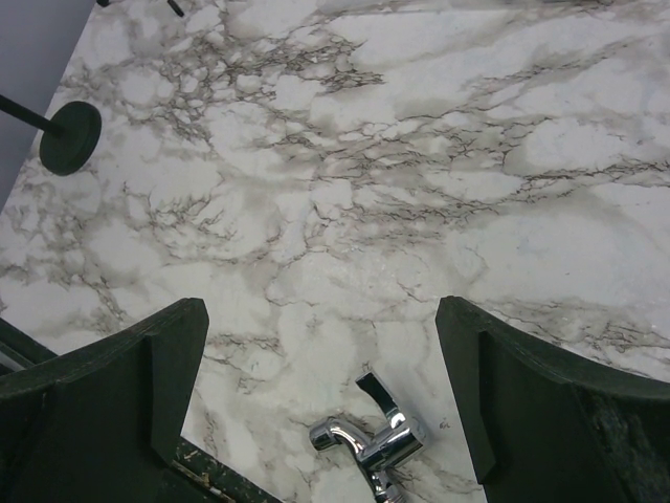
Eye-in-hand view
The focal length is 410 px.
(1) What's the camera's distance to the marble near (322, 398)?
Solution: 33.6 cm.
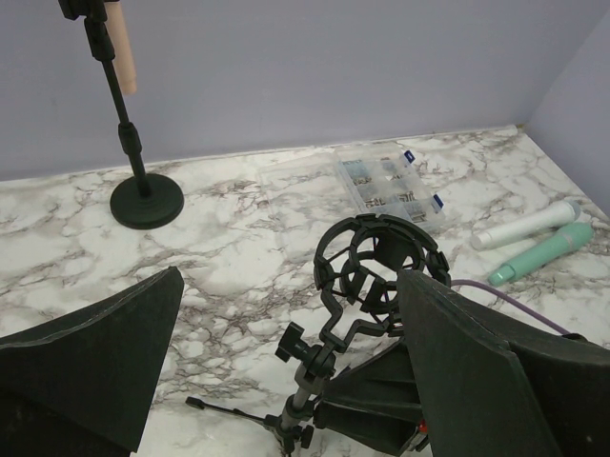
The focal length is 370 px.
(2) What's the camera's distance to point (524, 76)?
Solution: 78.3 cm.
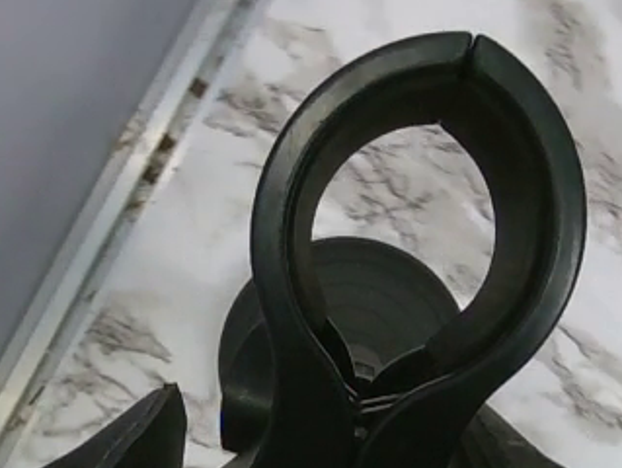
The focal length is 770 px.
(3) What's the camera's distance to the black clip near (418, 209)?
Solution: 34.5 cm.
